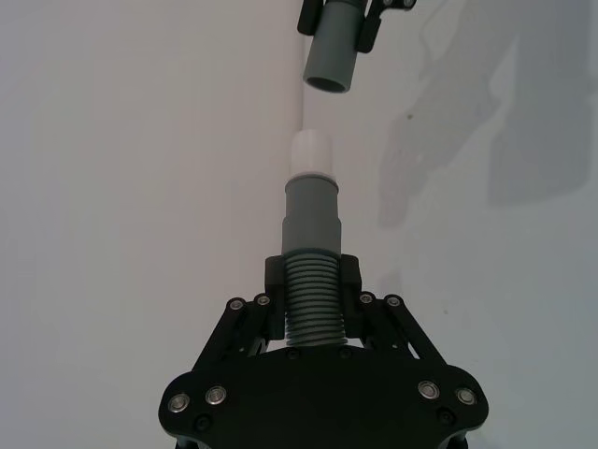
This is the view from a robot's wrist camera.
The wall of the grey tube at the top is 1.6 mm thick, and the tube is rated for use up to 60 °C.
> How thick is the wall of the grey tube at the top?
The wall of the grey tube at the top is 1.6 mm thick.
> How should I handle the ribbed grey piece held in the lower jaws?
Hold it firmly but gently, so the ribbed section isn't crushed.
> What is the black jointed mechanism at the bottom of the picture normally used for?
Gripping and holding objects
> I'd like the distance from the camera to the spot at <333, 56>. (in inches)
7.2 inches
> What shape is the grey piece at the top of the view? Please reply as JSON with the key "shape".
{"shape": "hollow cylinder"}
